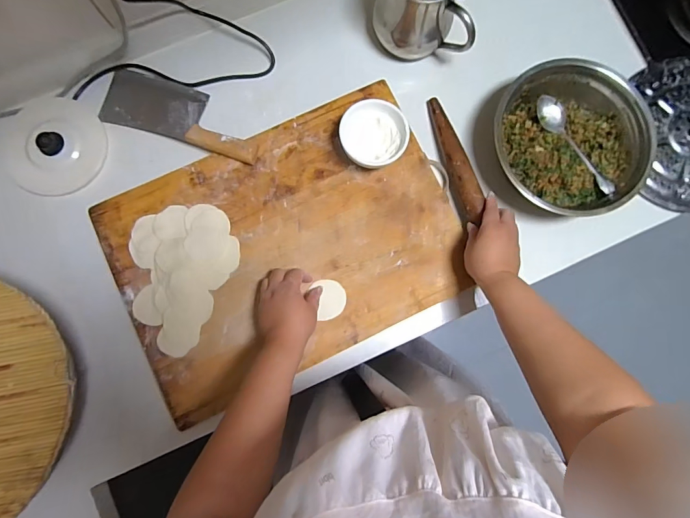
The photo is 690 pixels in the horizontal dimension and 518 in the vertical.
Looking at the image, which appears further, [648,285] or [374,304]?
[648,285]

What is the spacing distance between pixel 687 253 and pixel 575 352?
156.9 centimetres

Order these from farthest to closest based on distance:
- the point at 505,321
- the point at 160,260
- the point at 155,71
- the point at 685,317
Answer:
the point at 685,317, the point at 155,71, the point at 160,260, the point at 505,321

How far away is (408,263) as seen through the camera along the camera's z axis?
1.965ft

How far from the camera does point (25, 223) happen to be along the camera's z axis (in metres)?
0.598

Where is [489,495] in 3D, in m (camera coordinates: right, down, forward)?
(0.093, 0.153, 0.257)

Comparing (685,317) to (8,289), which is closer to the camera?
(8,289)

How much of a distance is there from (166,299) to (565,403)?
0.509 metres

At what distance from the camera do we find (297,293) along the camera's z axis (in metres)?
0.519

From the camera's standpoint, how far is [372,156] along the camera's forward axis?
0.585 metres

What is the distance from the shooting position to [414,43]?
2.040ft

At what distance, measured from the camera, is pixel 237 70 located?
641 millimetres

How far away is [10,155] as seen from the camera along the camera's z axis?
23.14 inches

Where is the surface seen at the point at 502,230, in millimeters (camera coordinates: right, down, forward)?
(213, -39, 540)

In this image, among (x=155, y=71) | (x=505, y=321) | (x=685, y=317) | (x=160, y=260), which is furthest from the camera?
(x=685, y=317)

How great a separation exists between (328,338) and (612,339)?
1841 mm

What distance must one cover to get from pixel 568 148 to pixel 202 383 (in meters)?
0.635

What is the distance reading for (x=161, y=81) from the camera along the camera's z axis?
24.65 inches

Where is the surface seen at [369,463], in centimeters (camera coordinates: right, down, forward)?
(1.8, 15.5, 30.4)

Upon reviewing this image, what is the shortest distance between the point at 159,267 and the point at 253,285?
135mm

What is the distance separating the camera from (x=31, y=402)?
1.584 ft

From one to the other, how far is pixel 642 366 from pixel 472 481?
6.720ft

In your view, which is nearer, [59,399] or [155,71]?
[59,399]
